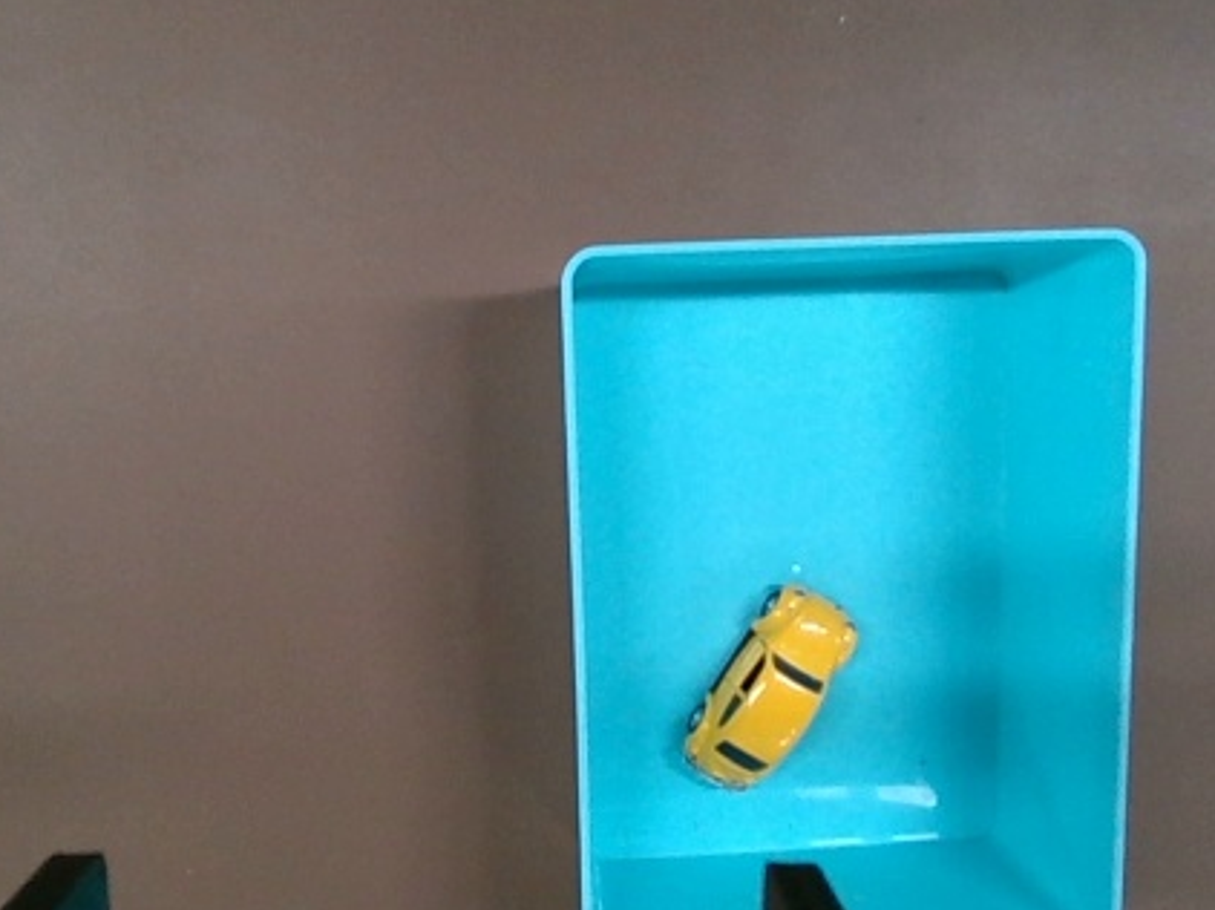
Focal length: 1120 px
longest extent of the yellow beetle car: 109 mm
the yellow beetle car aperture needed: 48 mm
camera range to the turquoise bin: 561 mm
